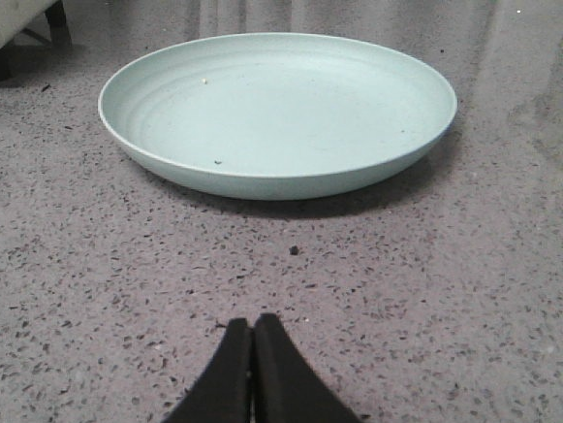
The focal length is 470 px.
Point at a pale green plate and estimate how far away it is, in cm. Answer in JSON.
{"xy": [185, 165], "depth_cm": 20.9}
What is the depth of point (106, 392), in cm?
15.3
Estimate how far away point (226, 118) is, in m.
0.298
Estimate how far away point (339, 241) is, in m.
0.210
